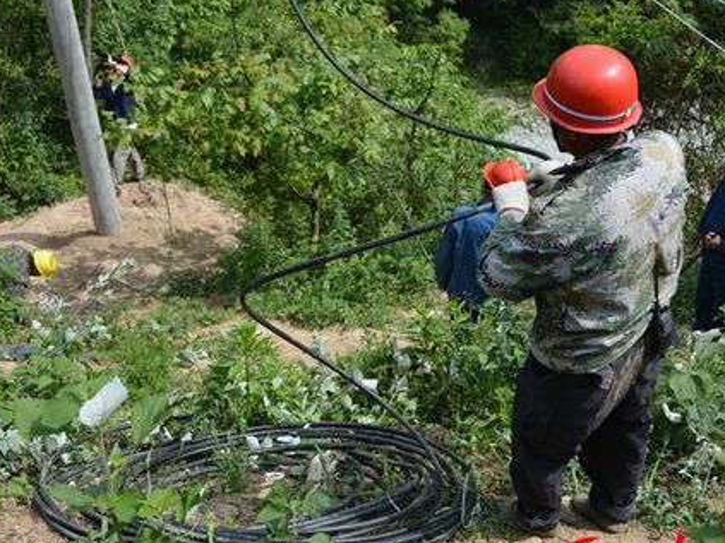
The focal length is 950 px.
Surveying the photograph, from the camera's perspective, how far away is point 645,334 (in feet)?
10.9

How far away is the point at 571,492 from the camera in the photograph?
3982mm

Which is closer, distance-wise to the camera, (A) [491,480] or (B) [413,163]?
(A) [491,480]

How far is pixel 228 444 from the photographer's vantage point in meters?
4.20

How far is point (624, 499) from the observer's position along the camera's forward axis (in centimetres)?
364

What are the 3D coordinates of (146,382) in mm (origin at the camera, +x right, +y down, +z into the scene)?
(-1240, 641, 5521)

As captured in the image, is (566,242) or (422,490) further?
(422,490)

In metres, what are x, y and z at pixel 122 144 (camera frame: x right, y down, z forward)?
(-1.93, -1.02, 7.74)

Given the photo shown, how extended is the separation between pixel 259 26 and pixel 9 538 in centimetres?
895

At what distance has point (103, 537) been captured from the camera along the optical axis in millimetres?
2880

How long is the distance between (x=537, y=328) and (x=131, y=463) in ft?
6.36

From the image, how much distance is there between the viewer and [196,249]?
29.5ft

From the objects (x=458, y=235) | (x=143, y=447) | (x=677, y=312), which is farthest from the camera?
(x=677, y=312)

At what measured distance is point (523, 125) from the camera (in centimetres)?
1604

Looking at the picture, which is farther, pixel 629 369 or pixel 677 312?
pixel 677 312

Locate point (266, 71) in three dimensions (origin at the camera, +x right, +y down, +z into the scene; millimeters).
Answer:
(-761, -1592, 7618)

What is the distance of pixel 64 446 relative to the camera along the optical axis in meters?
4.31

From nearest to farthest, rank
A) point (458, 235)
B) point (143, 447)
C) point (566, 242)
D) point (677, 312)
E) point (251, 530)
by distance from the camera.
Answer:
1. point (566, 242)
2. point (251, 530)
3. point (143, 447)
4. point (458, 235)
5. point (677, 312)

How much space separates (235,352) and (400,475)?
185 centimetres

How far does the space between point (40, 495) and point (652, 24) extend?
23.2 feet

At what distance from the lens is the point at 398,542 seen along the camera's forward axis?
352 cm

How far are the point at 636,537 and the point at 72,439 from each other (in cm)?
256

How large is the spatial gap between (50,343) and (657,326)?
136 inches
